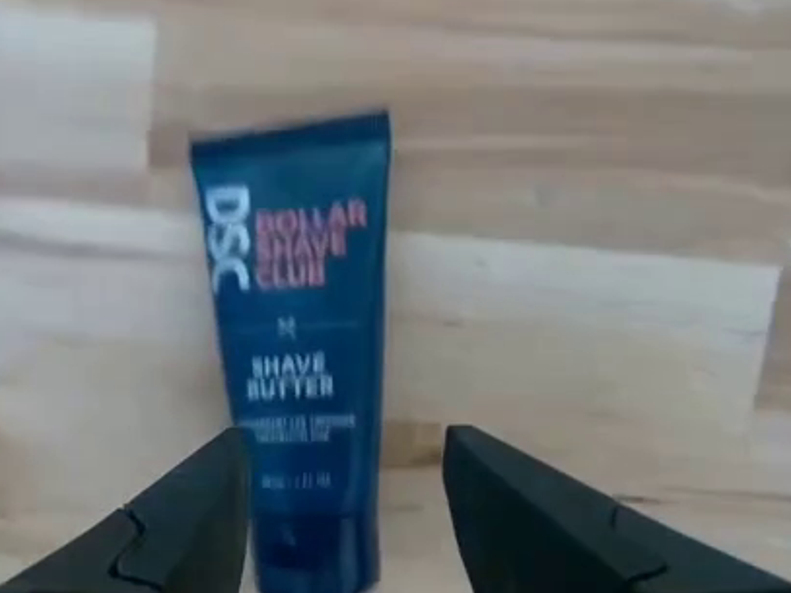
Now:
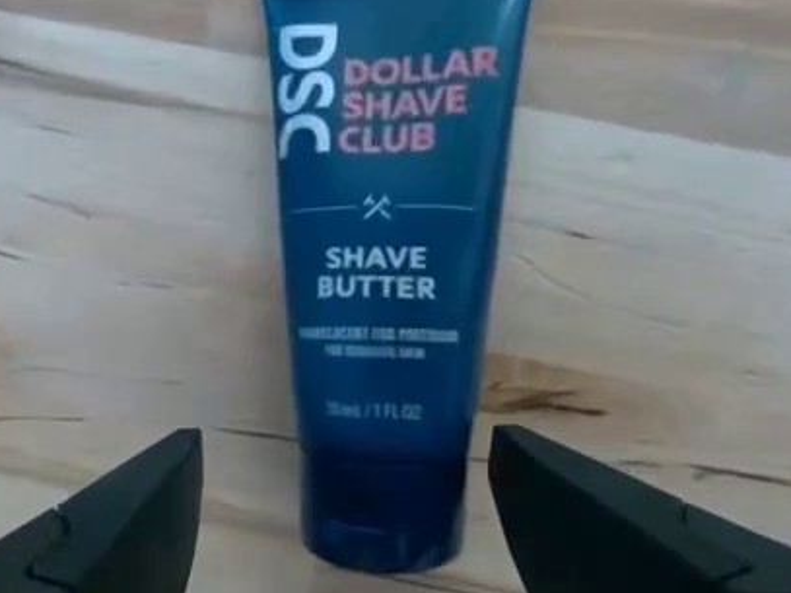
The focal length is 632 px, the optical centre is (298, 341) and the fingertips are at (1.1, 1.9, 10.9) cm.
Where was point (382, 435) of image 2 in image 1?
[305, 499]
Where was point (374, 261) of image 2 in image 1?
[287, 367]
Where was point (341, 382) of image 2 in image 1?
[270, 462]
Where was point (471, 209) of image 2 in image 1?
[356, 325]
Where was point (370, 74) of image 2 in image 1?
[275, 226]
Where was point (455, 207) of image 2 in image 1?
[344, 324]
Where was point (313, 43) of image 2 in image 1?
[232, 204]
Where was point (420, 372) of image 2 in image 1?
[327, 450]
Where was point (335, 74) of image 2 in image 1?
[249, 227]
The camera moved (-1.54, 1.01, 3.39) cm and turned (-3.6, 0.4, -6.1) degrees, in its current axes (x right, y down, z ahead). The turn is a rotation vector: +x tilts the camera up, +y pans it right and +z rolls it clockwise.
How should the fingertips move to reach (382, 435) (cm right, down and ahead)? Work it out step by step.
In image 1: (305, 499)
Lens distortion: small
Without the rotation = (305, 499) rotated by (3.6, -0.4, 6.1) degrees = (286, 457)
Disparity in x = 286 - 382 = -96 px
Pixels from centre = 286 - 298 = -12 px
Depth = (focal length · move right - pixels from centre · move ahead) / disparity = (632 · (-1.54) - (-12) · 3.39) / (-96) = (-973.28 - (-40.68)) / (-96) = -932.6 / (-96) = 9.7 cm
Right of the camera = (x - centre x) · depth / focal length = (382 - 298) · 9.7 / 632 = 1.3 cm
Down from the camera = (y - centre y) · depth / focal length = (435 - 341) · 9.7 / 632 = 1.4 cm
Offset = (right, down, depth) - fingertips = (1.3, 1.4, 9.7) - (1.1, 1.9, 10.9) = (0.2, -0.5, -1.2) cm
Between the fingers? yes
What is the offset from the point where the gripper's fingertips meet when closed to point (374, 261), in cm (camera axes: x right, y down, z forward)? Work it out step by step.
In image 1: (287, 367)
Lens distortion: small
Without the rotation = (287, 367) rotated by (3.6, -0.4, 6.1) degrees = (282, 326)
Disparity in x = 282 - 374 = -92 px
Pixels from centre = 282 - 298 = -16 px
Depth = (focal length · move right - pixels from centre · move ahead) / disparity = (632 · (-1.54) - (-16) · 3.39) / (-92) = (-973.28 - (-54.24)) / (-92) = -919.04 / (-92) = 10.0 cm
Right of the camera = (x - centre x) · depth / focal length = (374 - 298) · 10.0 / 632 = 1.2 cm
Down from the camera = (y - centre y) · depth / focal length = (261 - 341) · 10.0 / 632 = -1.3 cm
Offset = (right, down, depth) - fingertips = (1.2, -1.3, 10.0) - (1.1, 1.9, 10.9) = (0.1, -3.2, -0.9) cm
Between the fingers? no
